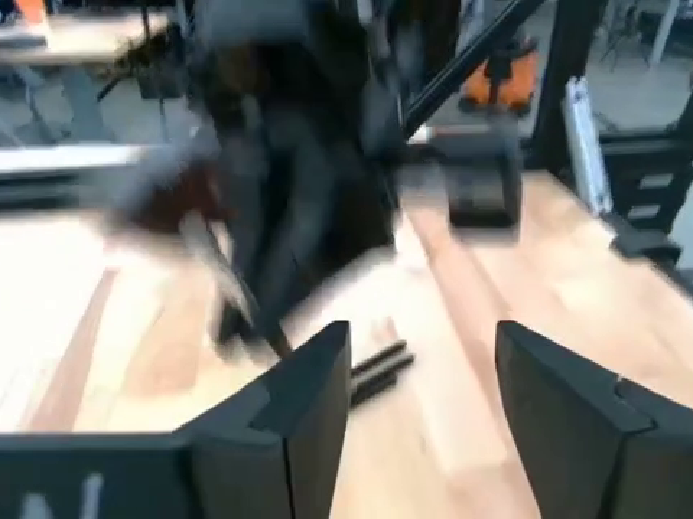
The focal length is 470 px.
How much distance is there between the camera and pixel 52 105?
93.76 inches

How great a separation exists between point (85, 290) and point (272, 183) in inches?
11.10

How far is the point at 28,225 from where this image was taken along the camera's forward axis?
48.6cm

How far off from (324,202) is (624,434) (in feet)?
0.47

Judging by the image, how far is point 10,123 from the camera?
2251 mm

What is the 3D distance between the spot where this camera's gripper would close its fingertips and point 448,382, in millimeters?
209

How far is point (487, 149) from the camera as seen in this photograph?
170 millimetres

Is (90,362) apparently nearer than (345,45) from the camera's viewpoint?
No

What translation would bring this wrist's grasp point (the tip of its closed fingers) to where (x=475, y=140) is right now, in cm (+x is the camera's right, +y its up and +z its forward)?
(3.0, 6.5, 6.5)

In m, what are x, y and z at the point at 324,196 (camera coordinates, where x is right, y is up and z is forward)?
(-0.008, 0.025, 0.186)

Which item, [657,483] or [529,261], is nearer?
[657,483]

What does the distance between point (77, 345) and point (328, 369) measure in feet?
1.07

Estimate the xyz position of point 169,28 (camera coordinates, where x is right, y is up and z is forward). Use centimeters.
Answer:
(-74.5, 98.3, 204.1)

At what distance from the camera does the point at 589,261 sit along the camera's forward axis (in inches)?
16.04

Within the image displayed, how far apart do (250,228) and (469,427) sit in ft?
0.59

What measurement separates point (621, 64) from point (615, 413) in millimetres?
4803

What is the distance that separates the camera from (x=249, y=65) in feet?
0.59

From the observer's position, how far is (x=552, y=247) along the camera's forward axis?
42.7 centimetres

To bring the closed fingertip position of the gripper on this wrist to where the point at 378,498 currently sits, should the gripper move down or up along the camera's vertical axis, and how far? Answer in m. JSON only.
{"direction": "down", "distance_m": 0.105}

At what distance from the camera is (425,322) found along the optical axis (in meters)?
0.35

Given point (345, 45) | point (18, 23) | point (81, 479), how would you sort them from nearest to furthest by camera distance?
point (81, 479) → point (345, 45) → point (18, 23)

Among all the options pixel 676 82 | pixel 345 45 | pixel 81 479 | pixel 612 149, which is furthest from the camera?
pixel 676 82

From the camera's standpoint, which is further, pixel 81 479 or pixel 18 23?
pixel 18 23

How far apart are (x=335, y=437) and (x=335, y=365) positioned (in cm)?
1.4

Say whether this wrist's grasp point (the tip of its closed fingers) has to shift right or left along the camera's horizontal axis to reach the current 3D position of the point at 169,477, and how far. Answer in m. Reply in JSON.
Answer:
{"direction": "left", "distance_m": 0.032}

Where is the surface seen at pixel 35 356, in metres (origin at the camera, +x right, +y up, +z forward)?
(-0.214, -0.067, 0.338)

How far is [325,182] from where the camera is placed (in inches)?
7.28
